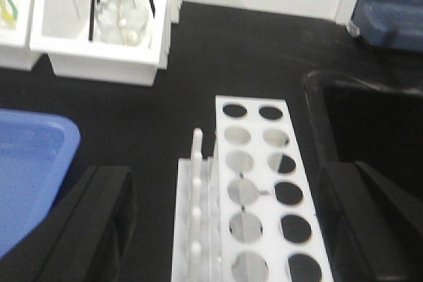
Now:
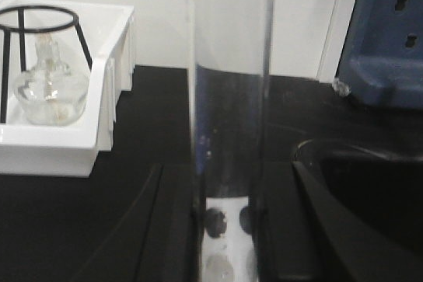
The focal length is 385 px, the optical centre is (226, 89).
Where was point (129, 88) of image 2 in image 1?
[177, 21]
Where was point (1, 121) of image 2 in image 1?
[90, 39]
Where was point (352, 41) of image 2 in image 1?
out of view
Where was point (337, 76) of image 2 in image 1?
[351, 19]
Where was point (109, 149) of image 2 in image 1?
[165, 68]
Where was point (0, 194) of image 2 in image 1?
[92, 91]
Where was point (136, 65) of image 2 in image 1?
[183, 1]
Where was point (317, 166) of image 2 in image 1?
[321, 90]
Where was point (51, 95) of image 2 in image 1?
[121, 23]
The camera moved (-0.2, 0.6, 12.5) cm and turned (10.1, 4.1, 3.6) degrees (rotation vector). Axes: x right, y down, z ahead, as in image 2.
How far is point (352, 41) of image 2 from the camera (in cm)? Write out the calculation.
In image 1: out of view, so can't triangulate
Depth ≈ 57.7 cm
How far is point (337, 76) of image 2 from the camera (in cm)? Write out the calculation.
In image 1: (351, 19)
Lens distortion: small
With the camera's turn undone = (351, 19) rotated by (-10.1, -4.1, -3.6) degrees = (317, 82)
Disparity in x = 317 - 337 = -20 px
Pixels from centre = 317 - 226 = 91 px
Depth = (focal length * move right - pixels from centre * move ahead) / disparity = (385 * (-0.2) - 91 * 12.5) / (-20) = (-77 - 1137.5) / (-20) = -1214.5 / (-20) = 60.7 cm
